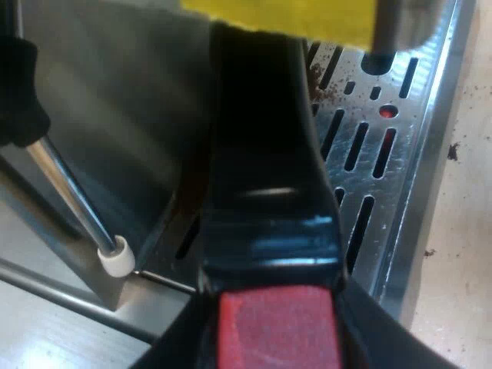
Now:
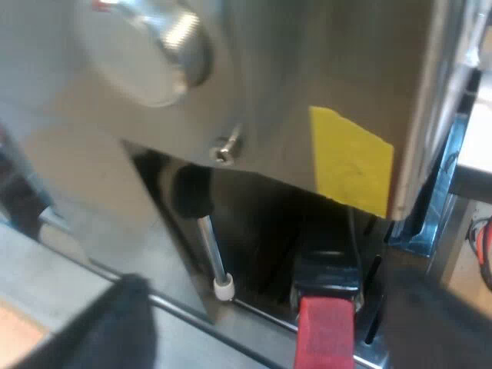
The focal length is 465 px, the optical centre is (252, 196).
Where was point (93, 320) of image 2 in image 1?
on the gripper
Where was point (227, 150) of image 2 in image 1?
out of view
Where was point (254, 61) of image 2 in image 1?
out of view
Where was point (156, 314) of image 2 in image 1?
[32, 305]
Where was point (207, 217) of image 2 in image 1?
[42, 142]
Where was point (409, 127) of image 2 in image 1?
out of view
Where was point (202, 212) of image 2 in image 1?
[26, 135]
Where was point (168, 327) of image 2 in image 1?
[50, 322]
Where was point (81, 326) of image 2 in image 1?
on the gripper
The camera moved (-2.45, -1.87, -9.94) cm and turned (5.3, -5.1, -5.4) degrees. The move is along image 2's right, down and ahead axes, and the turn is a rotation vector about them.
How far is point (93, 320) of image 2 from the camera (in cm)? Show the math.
Same point in image 1: it moves with the camera, so can't triangulate
Estimated depth ≈ 9.2 cm
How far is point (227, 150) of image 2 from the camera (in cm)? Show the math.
Same point in image 1: out of view, so can't triangulate
Estimated depth ≈ 16.5 cm
